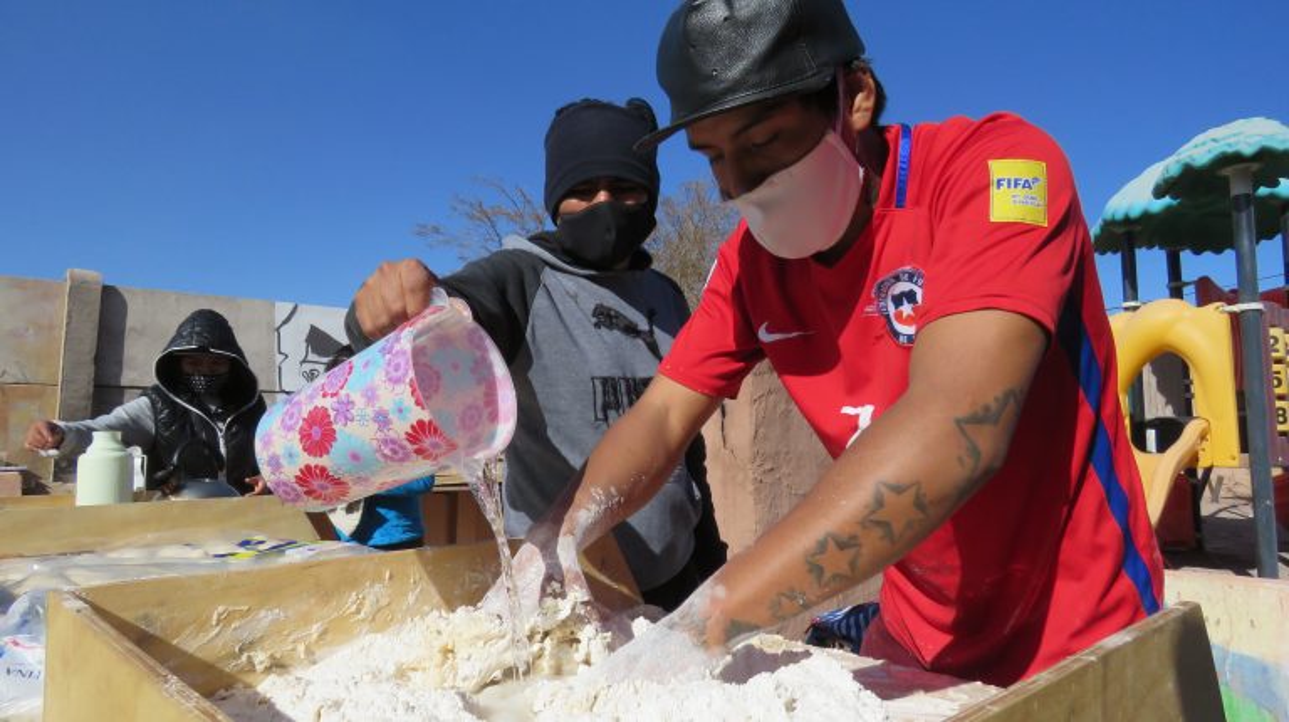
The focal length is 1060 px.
Query: Tell me the width of the person in gray hooded sweatshirt near [578, 336] in the real world. I need it in m.
Result: The person in gray hooded sweatshirt near [578, 336]: about 0.49 metres.
